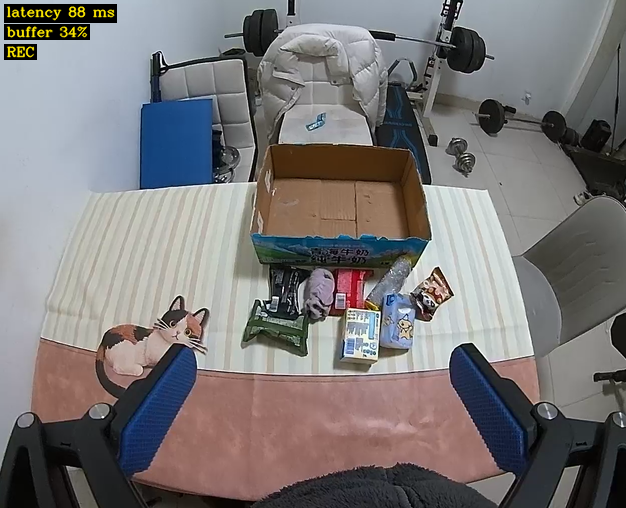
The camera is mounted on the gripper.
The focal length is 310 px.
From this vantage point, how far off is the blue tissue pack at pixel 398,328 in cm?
Around 54.8 cm
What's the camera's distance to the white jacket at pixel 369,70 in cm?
Around 126.0 cm
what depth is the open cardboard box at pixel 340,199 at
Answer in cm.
Around 73.6 cm
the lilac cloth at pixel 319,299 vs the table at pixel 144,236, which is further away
The table
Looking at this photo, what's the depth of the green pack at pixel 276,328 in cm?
Around 54.1 cm
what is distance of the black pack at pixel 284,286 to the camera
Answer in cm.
Around 60.9 cm
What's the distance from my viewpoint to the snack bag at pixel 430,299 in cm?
Around 57.8 cm
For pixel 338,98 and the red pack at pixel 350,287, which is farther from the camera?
Pixel 338,98
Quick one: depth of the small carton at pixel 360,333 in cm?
Around 53.4 cm
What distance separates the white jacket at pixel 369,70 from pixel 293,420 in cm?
Around 143.1 cm
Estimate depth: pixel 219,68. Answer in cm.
Around 101.3 cm
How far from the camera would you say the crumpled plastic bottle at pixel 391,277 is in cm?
Around 58.9 cm
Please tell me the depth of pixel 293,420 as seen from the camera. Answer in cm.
Around 49.6 cm
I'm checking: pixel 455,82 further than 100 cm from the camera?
Yes
